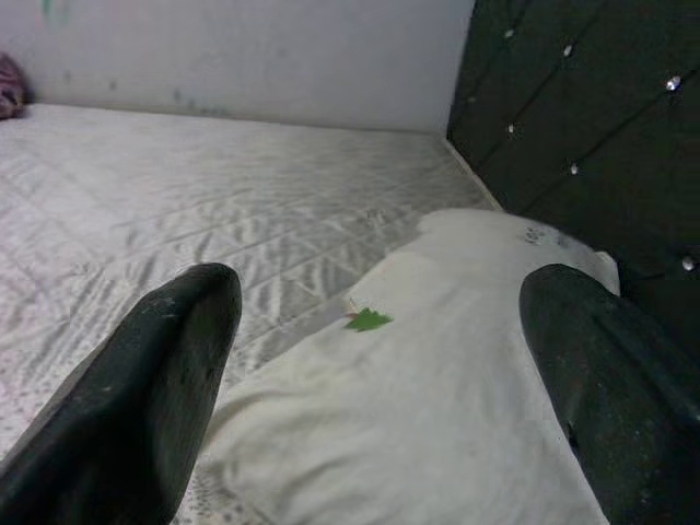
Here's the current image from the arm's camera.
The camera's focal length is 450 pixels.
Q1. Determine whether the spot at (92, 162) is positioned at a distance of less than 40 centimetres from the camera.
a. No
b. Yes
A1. a

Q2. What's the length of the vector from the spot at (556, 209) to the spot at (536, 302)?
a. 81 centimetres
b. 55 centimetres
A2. a

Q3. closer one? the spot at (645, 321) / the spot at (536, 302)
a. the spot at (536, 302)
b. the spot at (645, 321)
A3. b

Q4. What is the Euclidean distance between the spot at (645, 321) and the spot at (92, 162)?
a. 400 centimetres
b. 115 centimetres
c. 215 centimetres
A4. b

